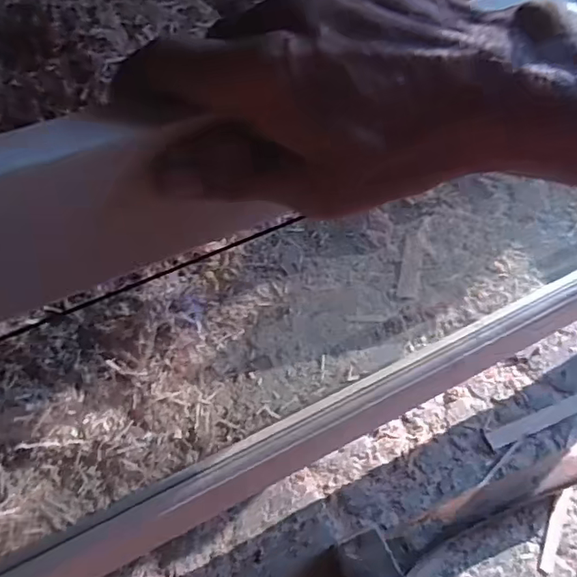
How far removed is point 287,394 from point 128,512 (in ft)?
0.75

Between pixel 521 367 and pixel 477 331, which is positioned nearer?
pixel 477 331

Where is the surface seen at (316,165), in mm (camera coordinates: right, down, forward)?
(10, -43, 183)

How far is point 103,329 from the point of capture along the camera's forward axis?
545mm

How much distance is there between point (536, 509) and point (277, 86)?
53.7cm

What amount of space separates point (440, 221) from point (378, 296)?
0.26 meters

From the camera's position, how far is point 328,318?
0.64 meters

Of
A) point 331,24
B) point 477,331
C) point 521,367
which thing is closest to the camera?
point 331,24

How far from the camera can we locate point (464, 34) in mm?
181

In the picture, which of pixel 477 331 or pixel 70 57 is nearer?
pixel 477 331

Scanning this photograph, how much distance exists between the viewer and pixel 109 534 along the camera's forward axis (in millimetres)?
407

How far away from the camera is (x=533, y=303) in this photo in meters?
0.51

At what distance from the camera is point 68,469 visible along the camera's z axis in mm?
513

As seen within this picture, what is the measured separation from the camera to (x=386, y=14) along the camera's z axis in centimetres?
18.2

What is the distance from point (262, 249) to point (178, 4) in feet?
1.12

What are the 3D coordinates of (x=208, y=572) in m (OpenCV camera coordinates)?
(-0.077, 0.276, 0.495)

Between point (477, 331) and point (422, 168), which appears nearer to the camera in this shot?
point (422, 168)

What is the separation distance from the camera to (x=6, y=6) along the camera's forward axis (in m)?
0.60

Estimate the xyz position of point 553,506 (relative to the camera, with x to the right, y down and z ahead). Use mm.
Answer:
(278, 230, 542)

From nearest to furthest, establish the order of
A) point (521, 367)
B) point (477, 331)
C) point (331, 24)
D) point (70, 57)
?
point (331, 24) → point (477, 331) → point (70, 57) → point (521, 367)

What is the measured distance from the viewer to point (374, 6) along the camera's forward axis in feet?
0.60

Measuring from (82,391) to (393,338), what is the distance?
360 millimetres

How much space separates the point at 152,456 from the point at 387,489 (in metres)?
0.25
